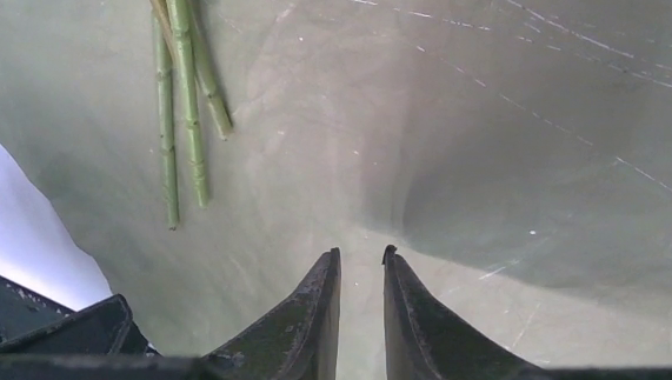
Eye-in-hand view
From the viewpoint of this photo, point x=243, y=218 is 19.0 cm away.
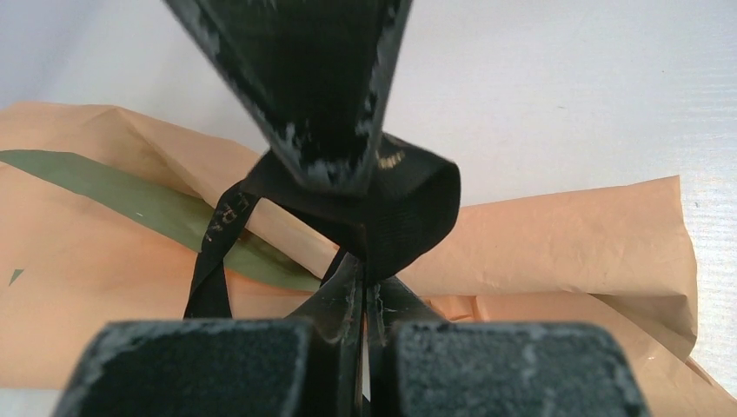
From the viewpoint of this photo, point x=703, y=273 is 16.8 cm away.
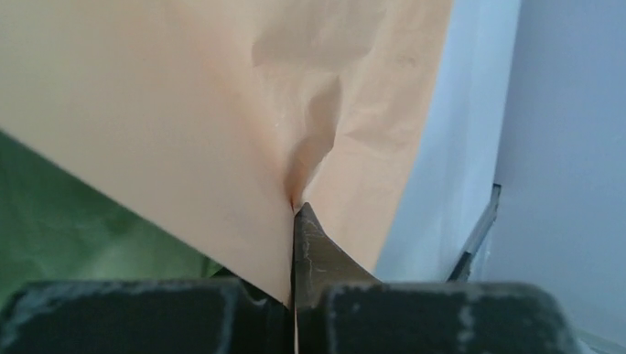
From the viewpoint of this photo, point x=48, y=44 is 9.4 cm away.
